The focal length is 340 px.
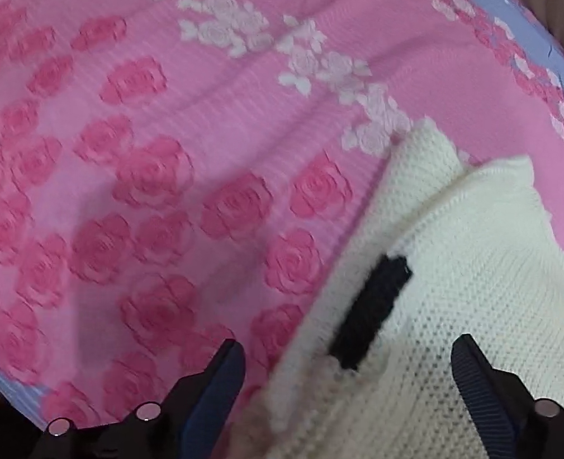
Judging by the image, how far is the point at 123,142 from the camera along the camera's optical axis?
0.162m

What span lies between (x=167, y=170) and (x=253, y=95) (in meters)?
0.067

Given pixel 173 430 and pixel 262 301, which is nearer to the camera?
pixel 173 430

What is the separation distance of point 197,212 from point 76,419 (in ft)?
0.378

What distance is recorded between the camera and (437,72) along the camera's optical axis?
0.806 feet

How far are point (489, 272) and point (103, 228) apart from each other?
0.638ft

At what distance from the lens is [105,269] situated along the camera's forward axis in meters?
0.143

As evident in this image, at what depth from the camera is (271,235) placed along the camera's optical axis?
0.172 m

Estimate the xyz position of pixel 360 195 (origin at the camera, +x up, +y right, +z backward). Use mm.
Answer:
(20, 44, -191)

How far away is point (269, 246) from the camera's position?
170mm

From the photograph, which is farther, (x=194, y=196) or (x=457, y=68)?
(x=457, y=68)

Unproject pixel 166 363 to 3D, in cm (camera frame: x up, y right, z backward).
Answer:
(-5.7, -5.3, -13.9)

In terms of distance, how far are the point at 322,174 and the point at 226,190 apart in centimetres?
5.4

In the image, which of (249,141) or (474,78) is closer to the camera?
(249,141)

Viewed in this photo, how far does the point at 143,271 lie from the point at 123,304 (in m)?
0.018

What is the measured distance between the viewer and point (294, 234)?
17.5cm

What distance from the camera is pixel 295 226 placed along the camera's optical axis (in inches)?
6.96

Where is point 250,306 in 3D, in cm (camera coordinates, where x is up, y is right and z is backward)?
(-3.5, -1.5, -15.8)

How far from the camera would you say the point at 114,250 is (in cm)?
14.7

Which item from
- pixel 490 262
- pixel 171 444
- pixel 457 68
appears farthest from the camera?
pixel 457 68

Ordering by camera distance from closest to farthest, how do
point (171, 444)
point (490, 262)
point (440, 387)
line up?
1. point (171, 444)
2. point (440, 387)
3. point (490, 262)

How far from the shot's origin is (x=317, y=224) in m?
0.180

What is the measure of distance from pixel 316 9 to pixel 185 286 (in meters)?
0.218
